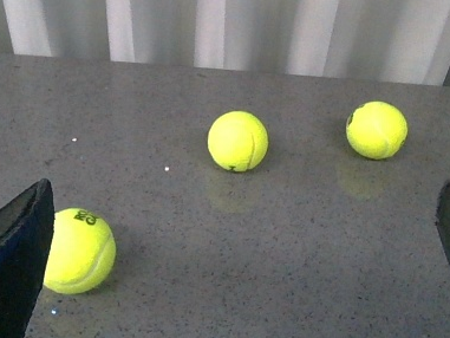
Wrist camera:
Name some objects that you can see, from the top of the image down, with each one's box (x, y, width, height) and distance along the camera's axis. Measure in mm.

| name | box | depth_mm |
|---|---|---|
| yellow tennis ball | [346, 102, 63, 58] | 536 |
| yellow tennis ball | [208, 111, 60, 60] | 500 |
| yellow tennis ball | [44, 208, 72, 86] | 360 |

